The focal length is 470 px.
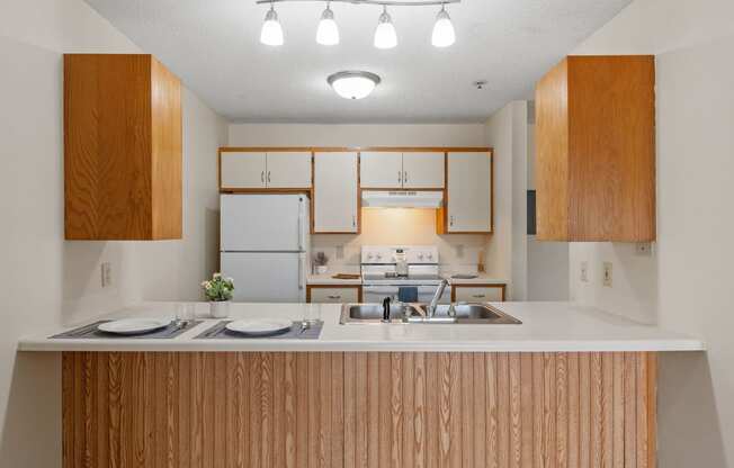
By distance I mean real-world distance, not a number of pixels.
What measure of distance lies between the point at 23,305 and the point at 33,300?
0.17ft

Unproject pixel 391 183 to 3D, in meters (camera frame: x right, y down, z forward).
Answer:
(0.23, -0.48, 4.43)

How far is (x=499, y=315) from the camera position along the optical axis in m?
2.25

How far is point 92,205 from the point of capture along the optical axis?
1.96m

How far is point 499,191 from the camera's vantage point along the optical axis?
4.24 m

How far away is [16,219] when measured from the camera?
5.57 feet

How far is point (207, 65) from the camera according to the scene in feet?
10.1

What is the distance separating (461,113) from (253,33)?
224cm

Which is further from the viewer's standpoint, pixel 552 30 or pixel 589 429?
pixel 552 30

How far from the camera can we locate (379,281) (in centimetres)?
416

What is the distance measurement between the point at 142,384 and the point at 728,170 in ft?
7.72

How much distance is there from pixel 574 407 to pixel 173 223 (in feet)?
6.47

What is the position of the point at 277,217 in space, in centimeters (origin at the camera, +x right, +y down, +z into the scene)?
(-77, -14, 402)

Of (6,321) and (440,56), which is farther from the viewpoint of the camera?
(440,56)

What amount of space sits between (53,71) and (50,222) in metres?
0.62

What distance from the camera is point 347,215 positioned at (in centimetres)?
444

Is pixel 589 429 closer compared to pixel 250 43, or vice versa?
pixel 589 429

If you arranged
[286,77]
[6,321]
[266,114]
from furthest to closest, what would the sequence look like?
1. [266,114]
2. [286,77]
3. [6,321]

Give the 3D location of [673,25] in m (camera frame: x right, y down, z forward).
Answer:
(1.21, -0.82, 1.83)

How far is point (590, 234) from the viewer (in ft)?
6.30

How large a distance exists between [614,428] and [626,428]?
5 cm

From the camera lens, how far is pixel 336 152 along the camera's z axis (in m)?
4.41

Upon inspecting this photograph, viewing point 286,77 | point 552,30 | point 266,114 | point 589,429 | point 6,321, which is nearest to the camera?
point 6,321
